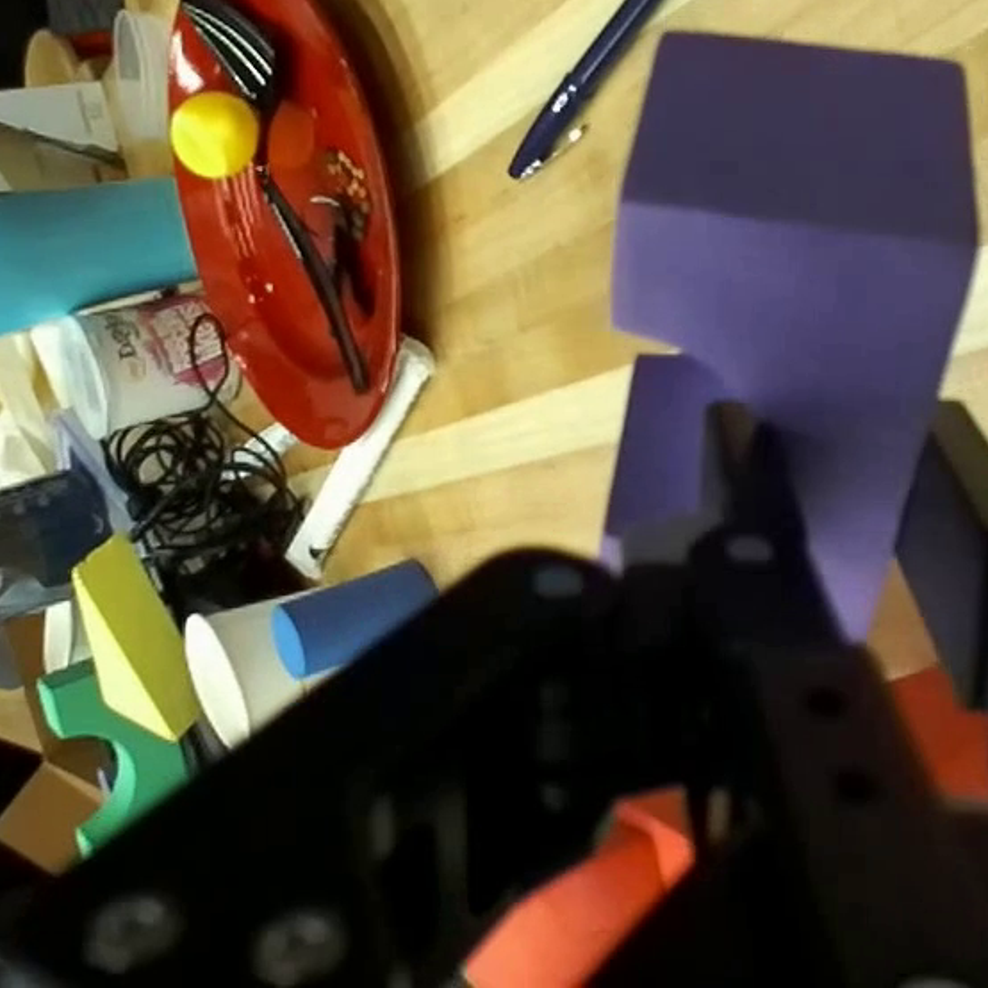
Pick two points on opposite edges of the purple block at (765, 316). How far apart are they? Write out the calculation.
Actual size: about 4.0 cm
Opposite edges: (612, 278), (947, 362)
Size in pixels = sqrt((947 - 612)^2 + (362 - 278)^2) = 345 px
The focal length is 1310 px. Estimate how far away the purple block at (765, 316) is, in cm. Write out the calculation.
Distance = focal length * actual size / size in pixels = 1310 * 4.0 / 345 = 15.2 cm
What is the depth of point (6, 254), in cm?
72.8
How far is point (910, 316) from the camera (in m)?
0.148
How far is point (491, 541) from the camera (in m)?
0.602
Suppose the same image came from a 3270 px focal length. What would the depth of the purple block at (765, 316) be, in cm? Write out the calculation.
Distance = focal length * actual size / size in pixels = 3270 * 4.0 / 345 = 37.9 cm
